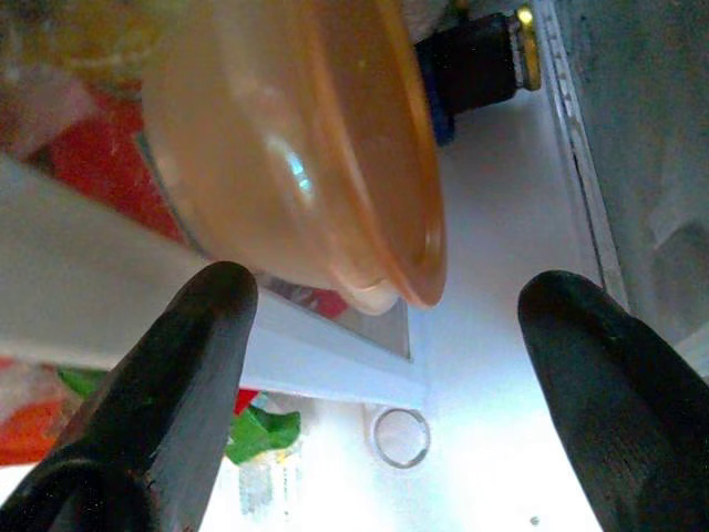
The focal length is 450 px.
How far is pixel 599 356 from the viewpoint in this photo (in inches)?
2.87

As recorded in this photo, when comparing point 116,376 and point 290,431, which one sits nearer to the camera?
point 116,376

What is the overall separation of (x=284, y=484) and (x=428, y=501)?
0.410 ft

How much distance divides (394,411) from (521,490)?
0.103m

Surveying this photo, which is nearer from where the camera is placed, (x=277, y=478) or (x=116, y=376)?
(x=116, y=376)

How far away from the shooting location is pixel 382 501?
348 millimetres

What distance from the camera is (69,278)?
0.262 feet

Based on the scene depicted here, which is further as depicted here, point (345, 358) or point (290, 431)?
point (290, 431)

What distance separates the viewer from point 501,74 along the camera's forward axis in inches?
14.65

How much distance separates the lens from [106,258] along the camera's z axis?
0.286 feet

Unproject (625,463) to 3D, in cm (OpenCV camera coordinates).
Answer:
(4.0, 3.0, 6.7)

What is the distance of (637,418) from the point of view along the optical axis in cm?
6.4

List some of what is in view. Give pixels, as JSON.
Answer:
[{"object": "translucent orange bowl", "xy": [299, 143]}]

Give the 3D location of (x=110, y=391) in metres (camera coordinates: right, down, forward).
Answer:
(-0.034, 0.017, 0.061)

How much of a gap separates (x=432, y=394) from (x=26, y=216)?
30.9cm

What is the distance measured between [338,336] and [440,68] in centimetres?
29.0

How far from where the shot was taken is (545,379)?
0.093m

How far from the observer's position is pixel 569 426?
0.272 ft
